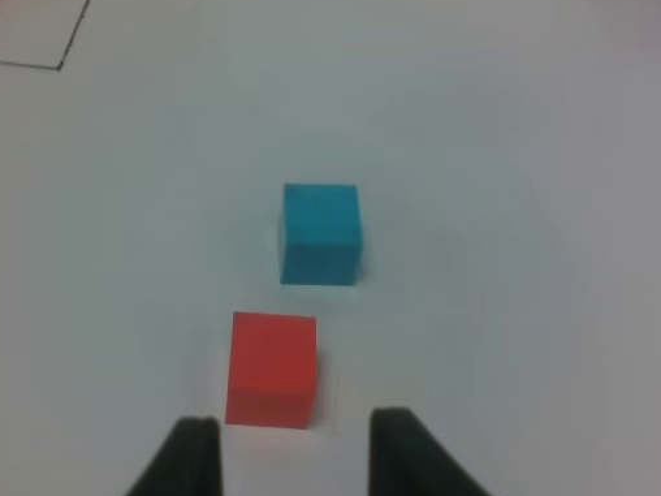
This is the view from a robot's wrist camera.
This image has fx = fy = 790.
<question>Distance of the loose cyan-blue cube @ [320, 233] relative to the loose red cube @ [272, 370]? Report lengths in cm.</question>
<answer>Just about 8.4cm.</answer>
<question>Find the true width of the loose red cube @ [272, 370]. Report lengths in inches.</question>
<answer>Just about 1.6in.</answer>
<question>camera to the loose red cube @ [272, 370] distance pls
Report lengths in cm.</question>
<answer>Around 36.2cm.</answer>
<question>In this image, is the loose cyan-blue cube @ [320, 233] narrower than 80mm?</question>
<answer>yes</answer>
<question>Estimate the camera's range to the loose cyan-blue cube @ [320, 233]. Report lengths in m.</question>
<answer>Its depth is about 0.410m.</answer>
